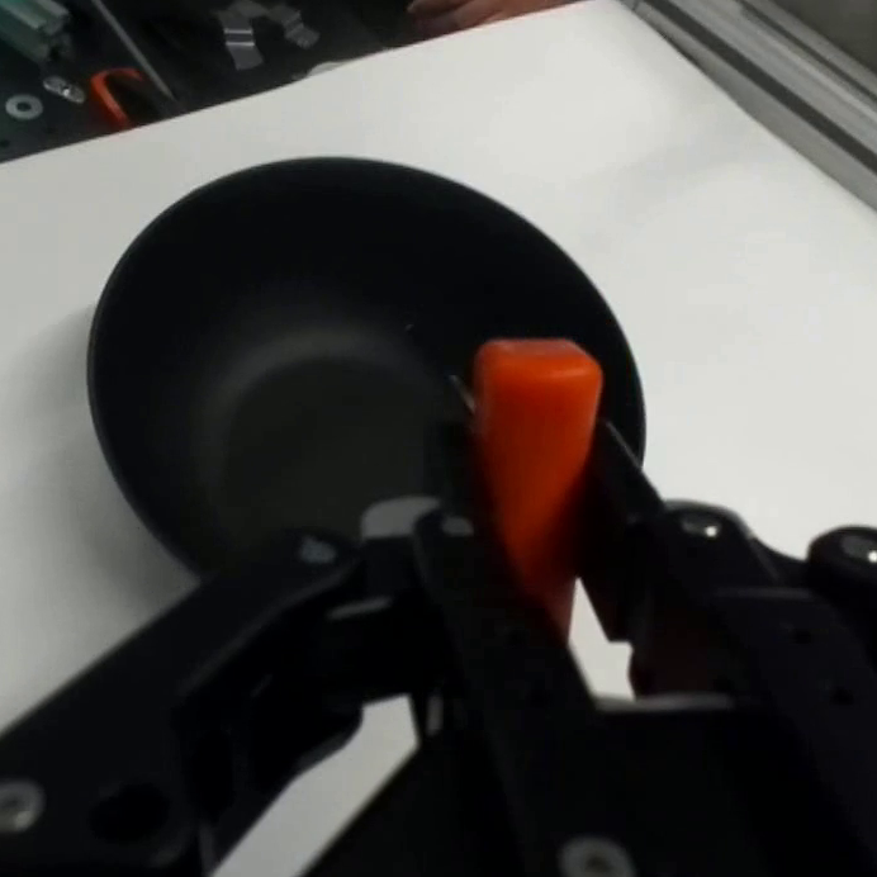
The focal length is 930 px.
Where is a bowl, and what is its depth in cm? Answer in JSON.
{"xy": [311, 444], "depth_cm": 34.7}
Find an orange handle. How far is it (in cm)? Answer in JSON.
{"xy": [537, 418], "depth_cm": 14.4}
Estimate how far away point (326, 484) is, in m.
0.339
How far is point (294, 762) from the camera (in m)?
0.119
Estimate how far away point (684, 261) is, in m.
0.469
